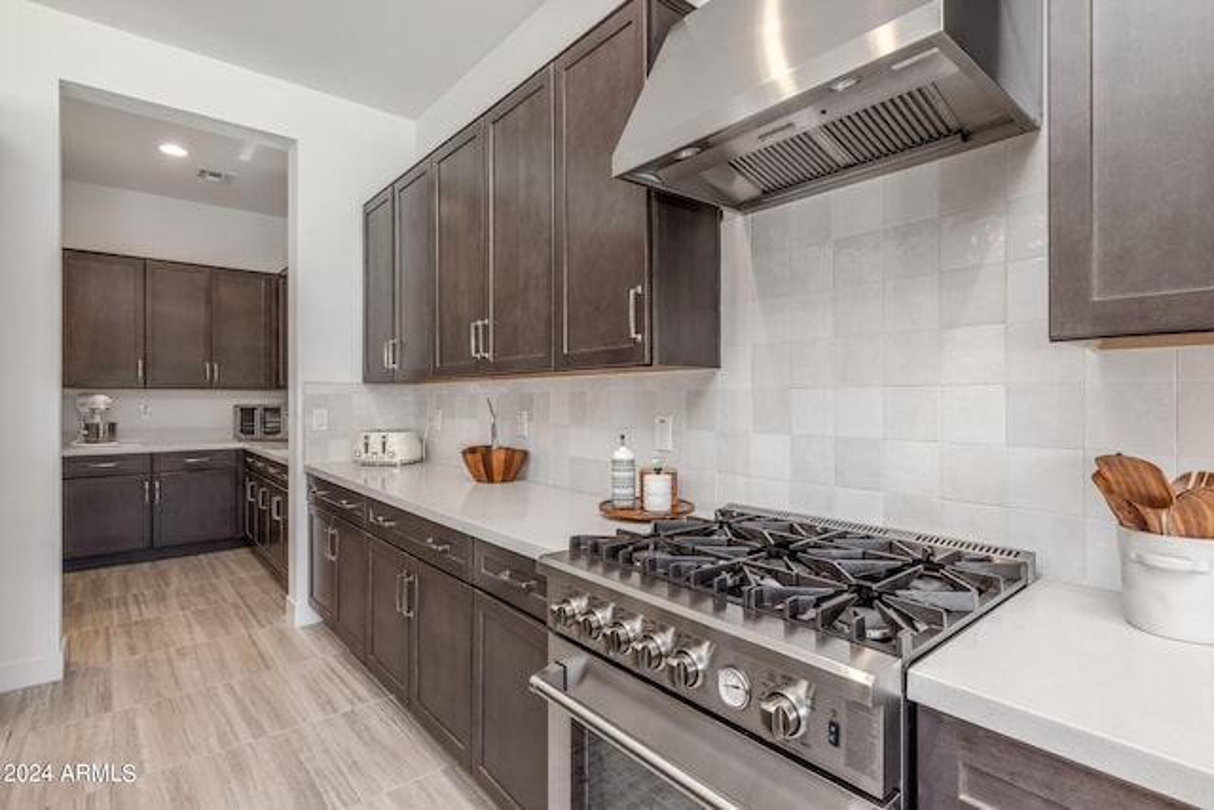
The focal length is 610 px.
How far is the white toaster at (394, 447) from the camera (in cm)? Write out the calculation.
Endpoints: (355, 448), (425, 448)
Real size ≈ 36.9 cm
Size in the image = 425 - 355 = 70 px
Depth = focal length * real size / size in the image = 610 * 36.9 / 70 = 321.6 cm
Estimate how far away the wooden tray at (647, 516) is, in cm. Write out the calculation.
Endpoints: (599, 511), (694, 510)
Real size ≈ 27.7 cm
Size in the image = sqrt((694 - 599)^2 + (511 - 510)^2) = 95 px
Depth = focal length * real size / size in the image = 610 * 27.7 / 95 = 177.9 cm
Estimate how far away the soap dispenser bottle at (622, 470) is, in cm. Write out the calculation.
Endpoints: (623, 433), (623, 507)
Real size ≈ 22.6 cm
Size in the image = 507 - 433 = 74 px
Depth = focal length * real size / size in the image = 610 * 22.6 / 74 = 186.3 cm
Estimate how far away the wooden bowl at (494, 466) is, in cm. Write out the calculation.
Endpoints: (461, 456), (528, 456)
Real size ≈ 28.8 cm
Size in the image = 528 - 461 = 67 px
Depth = focal length * real size / size in the image = 610 * 28.8 / 67 = 262.2 cm
